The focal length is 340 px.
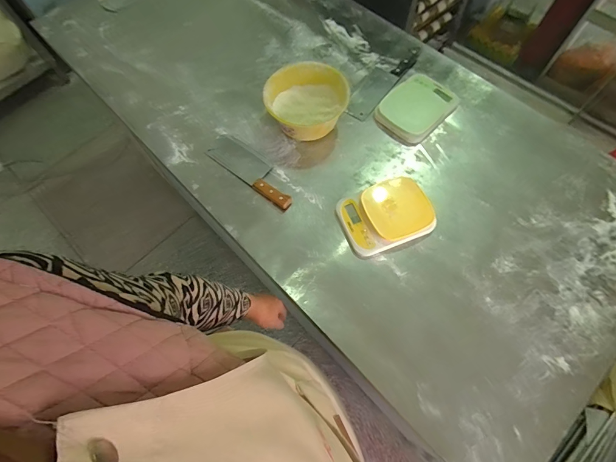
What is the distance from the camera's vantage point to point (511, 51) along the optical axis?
180.9 centimetres

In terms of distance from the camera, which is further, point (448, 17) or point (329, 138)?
point (448, 17)

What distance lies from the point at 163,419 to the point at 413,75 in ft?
3.155

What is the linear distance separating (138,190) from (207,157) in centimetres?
99.9

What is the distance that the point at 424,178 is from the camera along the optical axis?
82.3 cm

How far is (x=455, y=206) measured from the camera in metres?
0.788

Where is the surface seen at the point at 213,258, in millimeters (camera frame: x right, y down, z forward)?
(-431, 126, 1550)

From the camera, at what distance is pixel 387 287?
721mm

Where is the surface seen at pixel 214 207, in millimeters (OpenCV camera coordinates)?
(-221, -56, 812)

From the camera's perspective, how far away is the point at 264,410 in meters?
0.249

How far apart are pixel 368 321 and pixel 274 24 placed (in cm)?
92.0

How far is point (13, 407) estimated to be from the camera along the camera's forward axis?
157 mm

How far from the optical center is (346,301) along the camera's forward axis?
2.335 feet

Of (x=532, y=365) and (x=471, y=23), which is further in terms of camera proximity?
(x=471, y=23)

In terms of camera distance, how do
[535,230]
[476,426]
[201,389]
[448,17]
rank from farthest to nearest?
[448,17] > [535,230] > [476,426] > [201,389]

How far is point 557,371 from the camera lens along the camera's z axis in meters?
0.638

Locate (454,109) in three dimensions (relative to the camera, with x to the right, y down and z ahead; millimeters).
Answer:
(375, -312, 876)

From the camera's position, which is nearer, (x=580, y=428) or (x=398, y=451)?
(x=580, y=428)

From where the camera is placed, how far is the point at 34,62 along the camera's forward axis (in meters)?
1.839

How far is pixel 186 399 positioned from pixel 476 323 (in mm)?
632

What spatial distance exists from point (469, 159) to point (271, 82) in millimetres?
518

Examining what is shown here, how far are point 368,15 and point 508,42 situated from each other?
122.2 centimetres

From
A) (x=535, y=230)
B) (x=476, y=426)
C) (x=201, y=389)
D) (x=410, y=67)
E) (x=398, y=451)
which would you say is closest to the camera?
(x=201, y=389)
